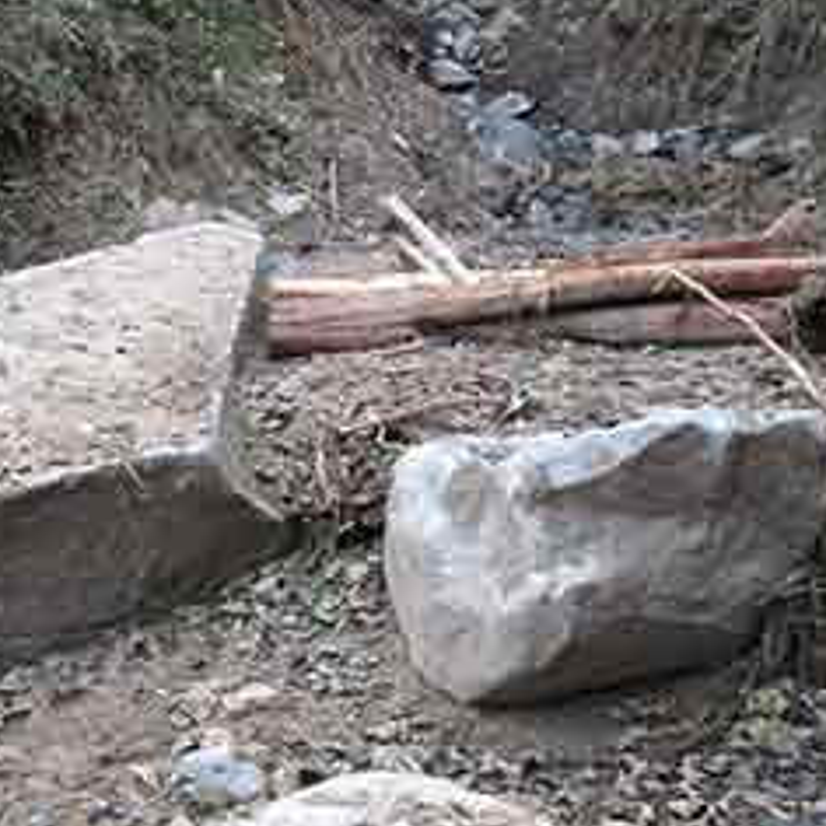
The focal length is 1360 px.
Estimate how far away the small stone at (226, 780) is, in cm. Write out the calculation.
Endpoints: (174, 778), (266, 778)
True span ≈ 14.4 cm
Span in the image = 266 − 174 = 92 px
Distance from the camera = focal length × true span ÷ span in the image = 1360 × 14.4 ÷ 92 = 212.9 cm
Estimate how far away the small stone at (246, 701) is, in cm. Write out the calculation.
Endpoints: (220, 708), (280, 689)
True span ≈ 10.9 cm
Span in the image = √((280 − 220)² + (708 − 689)²) = 63 px
Distance from the camera = focal length × true span ÷ span in the image = 1360 × 10.9 ÷ 63 = 235.3 cm
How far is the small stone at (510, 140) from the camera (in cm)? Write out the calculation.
Endpoints: (467, 129), (544, 157)
True span ≈ 38.3 cm
Span in the image = √((544 − 467)² + (157 − 129)²) = 82 px
Distance from the camera = focal length × true span ÷ span in the image = 1360 × 38.3 ÷ 82 = 635.2 cm
